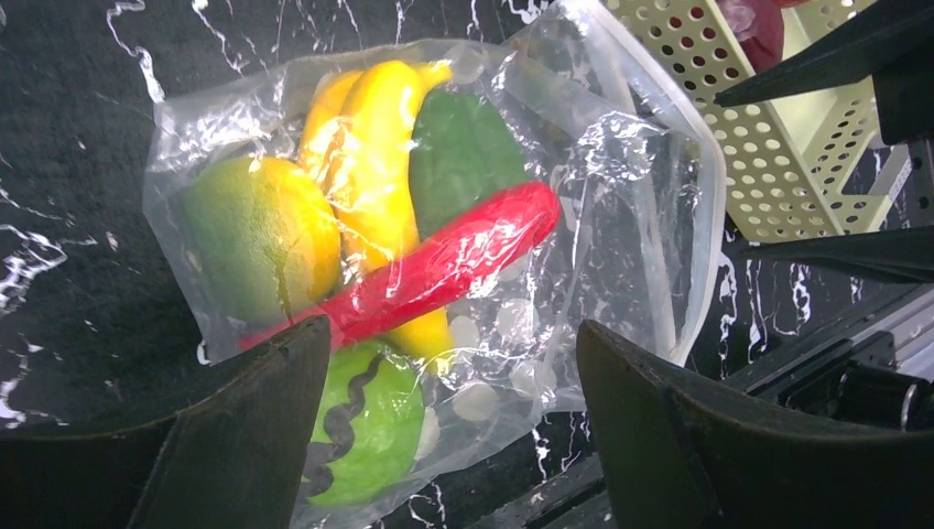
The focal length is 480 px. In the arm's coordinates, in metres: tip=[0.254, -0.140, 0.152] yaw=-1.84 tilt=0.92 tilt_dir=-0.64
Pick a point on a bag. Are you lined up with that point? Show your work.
Bag: at (452, 195)
Spot straight below the gripper: (399, 307)
Error right in the image ≈ 0.030 m
Error up in the image ≈ 0.049 m
Image right, in the arm's axes = (cos(yaw), sin(yaw)) = (cos(-1.84), sin(-1.84)) = (-0.266, -0.964)
Image up, in the arm's axes = (-sin(yaw), cos(yaw)) = (0.964, -0.266)
Move = error right · image right + error up · image up = 0.030 · (-0.266, -0.964) + 0.049 · (0.964, -0.266) = (0.039, -0.042) m
New position = tip + move = (0.254, -0.140) + (0.039, -0.042) = (0.293, -0.182) m
Distance to move = √(0.039² + (-0.042)²) = 0.057 m
Lined up (within 0.02 m)? 0.057 ≥ 0.02, so no
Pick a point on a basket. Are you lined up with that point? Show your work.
Basket: at (786, 157)
Spot straight below the gripper: (399, 307)
Error right in the image ≈ 0.272 m
Error up in the image ≈ 0.086 m
Image right, in the arm's axes = (cos(yaw), sin(yaw)) = (cos(-1.84), sin(-1.84)) = (-0.266, -0.964)
Image up, in the arm's axes = (-sin(yaw), cos(yaw)) = (0.964, -0.266)
Move = error right · image right + error up · image up = 0.272 · (-0.266, -0.964) + 0.086 · (0.964, -0.266) = (0.011, -0.285) m
New position = tip + move = (0.254, -0.140) + (0.011, -0.285) = (0.265, -0.425) m
Distance to move = √(0.011² + (-0.285)²) = 0.285 m
Lined up (within 0.02 m)? 0.285 ≥ 0.02, so no
